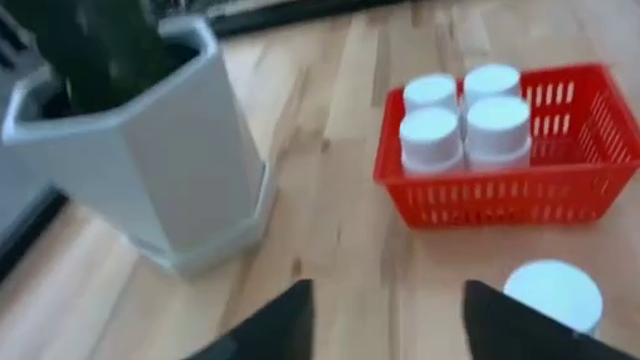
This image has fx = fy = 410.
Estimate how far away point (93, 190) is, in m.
0.273
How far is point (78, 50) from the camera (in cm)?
23.5
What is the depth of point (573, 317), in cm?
17.4
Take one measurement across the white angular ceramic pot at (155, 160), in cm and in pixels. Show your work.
Actual size ≈ 13.3 cm
Edges: (68, 193), (243, 116)
Size in the image = √((243 - 68)² + (193 - 116)²) = 191 px
